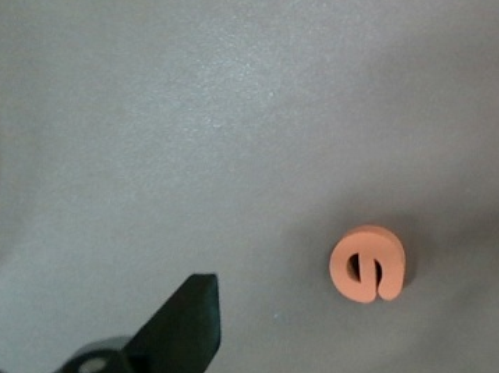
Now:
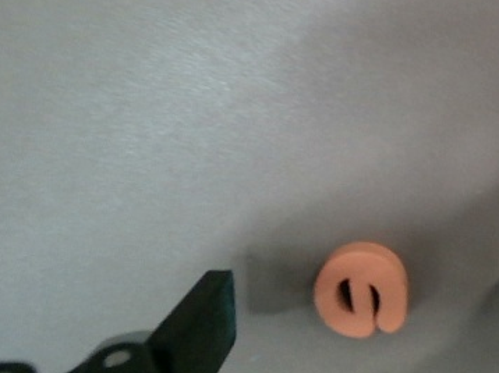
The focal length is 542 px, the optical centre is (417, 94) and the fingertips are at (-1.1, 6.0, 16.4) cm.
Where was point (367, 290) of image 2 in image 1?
[372, 264]
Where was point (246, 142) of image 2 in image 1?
[281, 138]
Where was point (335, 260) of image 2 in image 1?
[348, 238]
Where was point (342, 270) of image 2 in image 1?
[353, 247]
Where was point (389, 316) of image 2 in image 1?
[389, 287]
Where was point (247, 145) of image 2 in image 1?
[282, 141]
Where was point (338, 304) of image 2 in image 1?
[348, 273]
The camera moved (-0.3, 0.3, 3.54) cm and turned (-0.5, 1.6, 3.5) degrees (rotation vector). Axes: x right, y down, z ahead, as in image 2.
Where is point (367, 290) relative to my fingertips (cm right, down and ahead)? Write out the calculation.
Match in image 1: (372, 264)
Lens distortion: small
With the camera's turn undone = (372, 264) rotated by (0.5, -1.6, -3.5) degrees = (367, 262)
Parallax in y = 262 - 290 = -28 px
Pixels from centre = 262 - 94 = 168 px
Depth = (focal length · move down - pixels from centre · move ahead) / parallax = (542 · 0.3 - 168 · 3.54) / (-28) = (162.6 - 594.72) / (-28) = -432.12 / (-28) = 15.4 cm
Right of the camera = (x - centre x) · depth / focal length = (367 - 417) · 15.4 / 542 = -1.4 cm
Down from the camera = (y - centre y) · depth / focal length = (290 - 94) · 15.4 / 542 = 5.6 cm
From the fingertips = (right, down, depth) - fingertips = (-1.4, 5.6, 15.4) - (-1.1, 6.0, 16.4) = (-0.3, -0.4, -1.0) cm
If I closed now, would that point be between the fingertips? yes
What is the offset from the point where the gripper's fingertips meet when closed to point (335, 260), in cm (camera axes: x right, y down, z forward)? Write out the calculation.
Match in image 1: (348, 238)
Lens distortion: small
With the camera's turn undone = (348, 238) rotated by (0.5, -1.6, -3.5) degrees = (342, 238)
Parallax in y = 238 - 260 = -22 px
Pixels from centre = 238 - 94 = 144 px
Depth = (focal length · move down - pixels from centre · move ahead) / parallax = (542 · 0.3 - 144 · 3.54) / (-22) = (162.6 - 509.76) / (-22) = -347.16 / (-22) = 15.8 cm
Right of the camera = (x - centre x) · depth / focal length = (335 - 417) · 15.8 / 542 = -2.4 cm
Down from the camera = (y - centre y) · depth / focal length = (260 - 94) · 15.8 / 542 = 4.8 cm
From the fingertips = (right, down, depth) - fingertips = (-2.4, 4.8, 15.8) - (-1.1, 6.0, 16.4) = (-1.3, -1.2, -0.6) cm
If I closed now, would that point be between the fingertips? maybe
